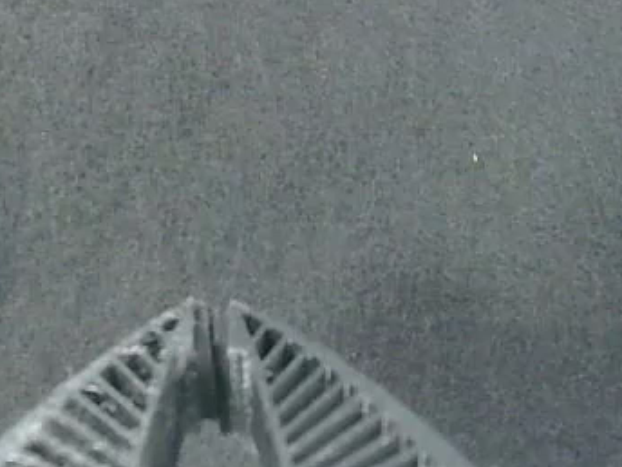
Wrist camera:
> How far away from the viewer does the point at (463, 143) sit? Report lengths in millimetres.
About 204 mm.
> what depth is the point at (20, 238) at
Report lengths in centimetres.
18.5 cm, roughly.
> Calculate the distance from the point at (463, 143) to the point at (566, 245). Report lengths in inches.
Best guess: 1.4 in.
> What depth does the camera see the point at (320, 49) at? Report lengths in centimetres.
The depth is 20.9 cm.
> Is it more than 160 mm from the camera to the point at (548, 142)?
Yes
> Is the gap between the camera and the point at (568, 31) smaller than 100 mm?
No
